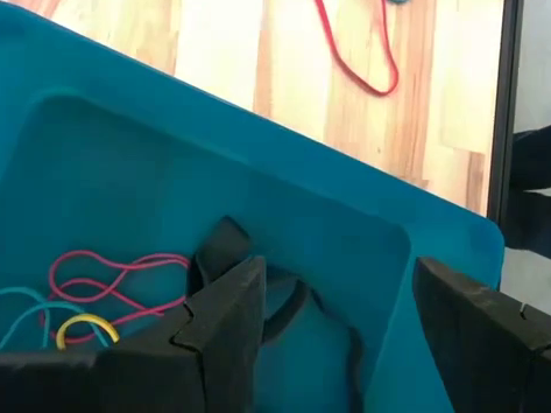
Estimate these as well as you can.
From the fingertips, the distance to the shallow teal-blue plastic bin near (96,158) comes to 14.6 centimetres.
